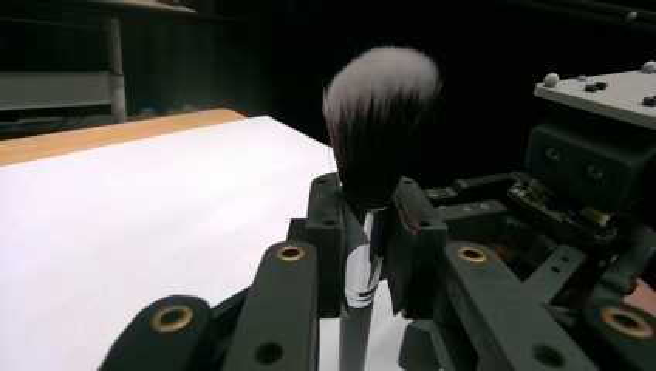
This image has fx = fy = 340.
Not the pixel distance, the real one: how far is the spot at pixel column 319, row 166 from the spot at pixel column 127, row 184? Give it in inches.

9.7 inches

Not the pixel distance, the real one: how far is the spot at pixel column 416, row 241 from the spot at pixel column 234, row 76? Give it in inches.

59.7 inches

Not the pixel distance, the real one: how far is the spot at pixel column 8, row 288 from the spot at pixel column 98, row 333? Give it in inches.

2.9 inches

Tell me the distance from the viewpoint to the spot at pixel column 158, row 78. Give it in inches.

70.3 inches

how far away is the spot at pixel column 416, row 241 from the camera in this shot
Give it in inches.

3.0 inches

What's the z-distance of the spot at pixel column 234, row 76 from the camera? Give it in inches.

57.0 inches

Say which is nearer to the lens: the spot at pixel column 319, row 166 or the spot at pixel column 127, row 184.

the spot at pixel column 127, row 184

